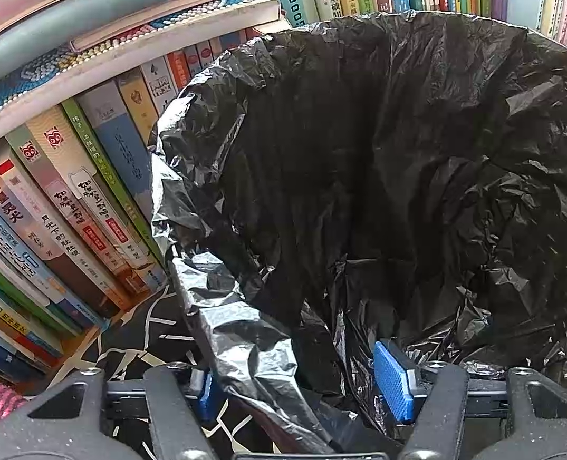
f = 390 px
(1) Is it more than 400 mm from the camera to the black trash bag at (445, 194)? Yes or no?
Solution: no
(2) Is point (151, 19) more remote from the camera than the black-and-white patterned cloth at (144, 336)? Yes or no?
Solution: no
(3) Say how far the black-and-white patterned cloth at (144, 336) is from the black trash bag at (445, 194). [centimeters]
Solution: 27 cm
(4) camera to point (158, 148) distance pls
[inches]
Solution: 5 in
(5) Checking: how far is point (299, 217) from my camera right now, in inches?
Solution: 10 in
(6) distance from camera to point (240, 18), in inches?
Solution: 8 in
